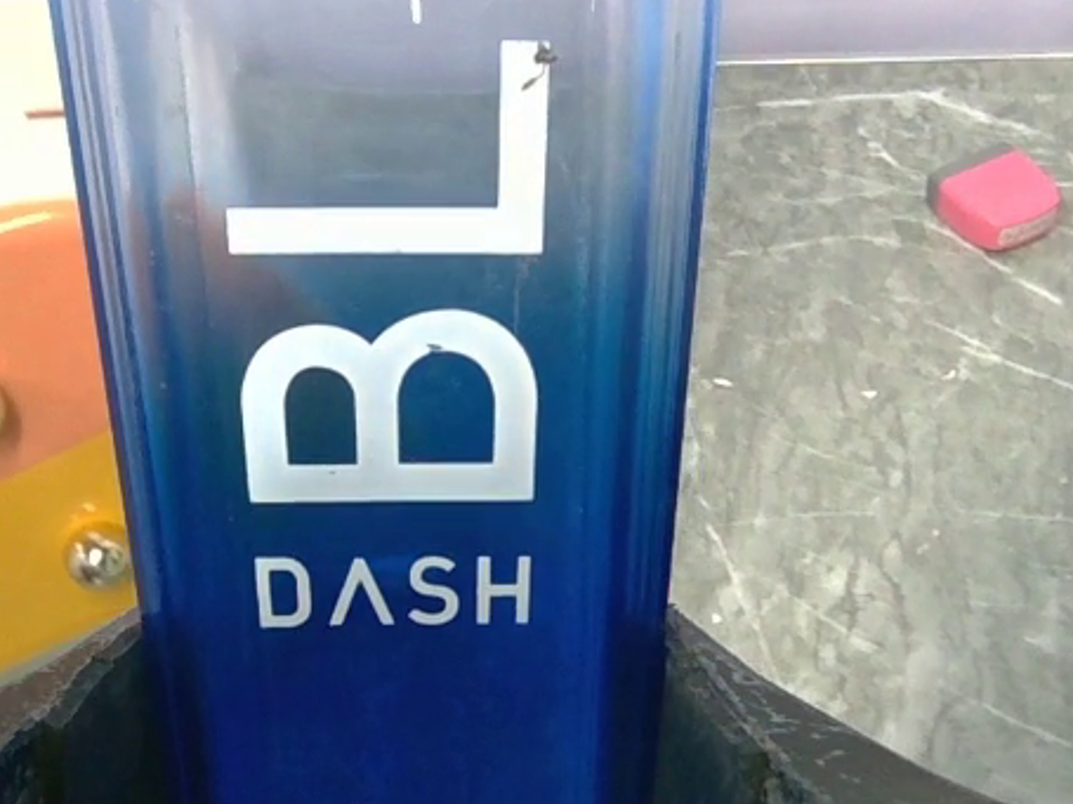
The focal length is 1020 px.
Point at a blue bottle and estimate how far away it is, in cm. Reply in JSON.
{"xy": [392, 104], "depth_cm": 9.6}
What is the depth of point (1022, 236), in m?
0.484
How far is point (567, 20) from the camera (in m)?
0.094
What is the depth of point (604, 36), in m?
0.094
